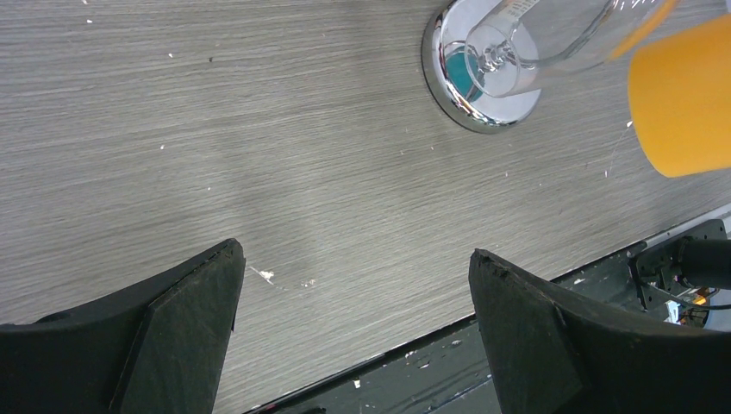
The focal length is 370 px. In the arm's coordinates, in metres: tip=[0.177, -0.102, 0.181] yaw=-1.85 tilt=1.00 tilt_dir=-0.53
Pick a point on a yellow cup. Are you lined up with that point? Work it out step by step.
Yellow cup: at (678, 82)
Where the gripper would land if lowered vertically: (284, 244)
Gap right in the image ≈ 0.168 m
Gap up in the image ≈ 0.087 m
Image right, in the arm's axes = (cos(yaw), sin(yaw)) = (cos(-1.85), sin(-1.85)) = (-0.276, -0.961)
Image up, in the arm's axes = (-sin(yaw), cos(yaw)) = (0.961, -0.276)
Move = gap right × image right + gap up × image up = 0.168 × (-0.276, -0.961) + 0.087 × (0.961, -0.276) = (0.037, -0.185) m
New position = tip + move = (0.177, -0.102) + (0.037, -0.185) = (0.214, -0.287) m
Distance to move = √(0.037² + (-0.185)²) = 0.189 m
Lined up (within 0.02 m)? 0.189 ≥ 0.02, so no
